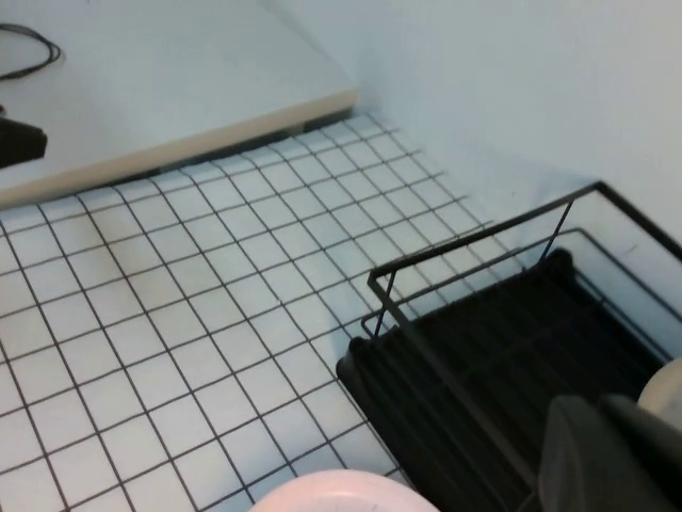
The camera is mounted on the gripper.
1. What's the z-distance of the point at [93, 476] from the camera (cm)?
Roughly 51.6 centimetres
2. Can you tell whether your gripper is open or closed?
Not for certain, because only dark parts at the edges of the view might belong to the gripper and the gap between its fingers can't be made out.
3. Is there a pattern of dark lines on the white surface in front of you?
Yes, dark lines form a grid across the white surface.
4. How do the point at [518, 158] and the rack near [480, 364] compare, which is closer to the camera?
The rack near [480, 364]
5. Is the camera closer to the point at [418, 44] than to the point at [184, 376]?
Nope
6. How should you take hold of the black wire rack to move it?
Grip one of the thin bars of its upper frame firmly and lift it slowly, keeping it level so nothing inside tips out.
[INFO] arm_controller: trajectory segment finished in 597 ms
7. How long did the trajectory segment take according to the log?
The trajectory segment took 597 ms.
